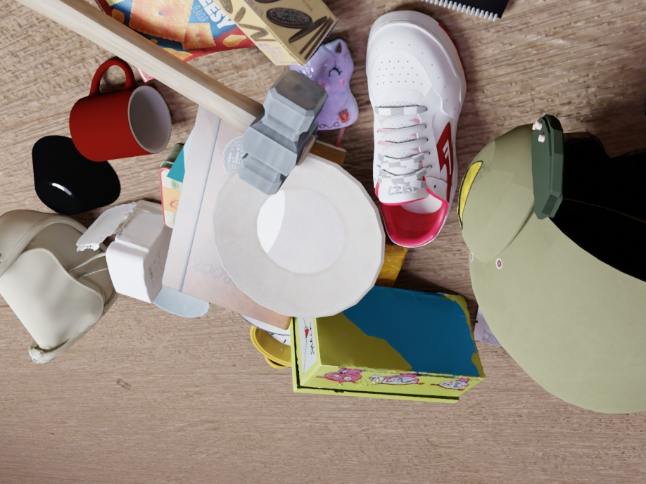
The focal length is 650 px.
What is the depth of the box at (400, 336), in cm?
78.1
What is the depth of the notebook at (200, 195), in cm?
72.1
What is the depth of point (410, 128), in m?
0.557
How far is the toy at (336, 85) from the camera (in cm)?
62.1
